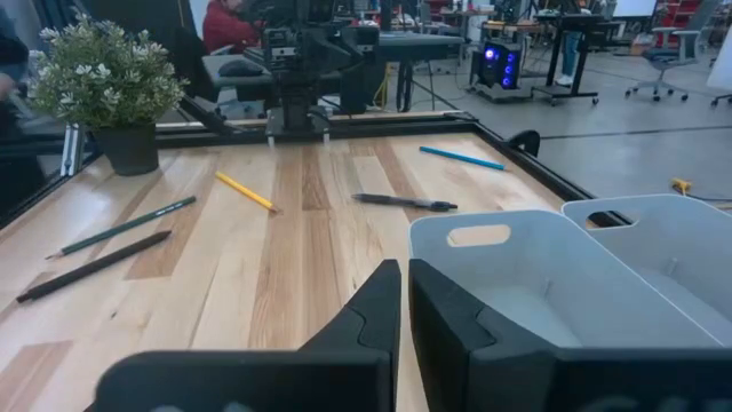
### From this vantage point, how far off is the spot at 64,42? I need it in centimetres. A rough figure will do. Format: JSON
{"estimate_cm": 48}

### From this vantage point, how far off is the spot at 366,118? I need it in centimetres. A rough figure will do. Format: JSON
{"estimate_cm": 82}

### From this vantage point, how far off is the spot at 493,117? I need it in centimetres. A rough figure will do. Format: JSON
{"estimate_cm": 401}

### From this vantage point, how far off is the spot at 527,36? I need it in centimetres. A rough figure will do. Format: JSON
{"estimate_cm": 493}

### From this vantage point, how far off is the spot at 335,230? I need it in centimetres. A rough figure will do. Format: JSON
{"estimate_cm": 45}

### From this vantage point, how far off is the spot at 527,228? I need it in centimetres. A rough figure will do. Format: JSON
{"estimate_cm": 32}

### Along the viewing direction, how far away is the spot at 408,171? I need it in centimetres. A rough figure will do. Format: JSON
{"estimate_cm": 60}

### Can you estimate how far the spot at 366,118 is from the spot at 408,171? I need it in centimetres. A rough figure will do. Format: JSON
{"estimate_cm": 26}

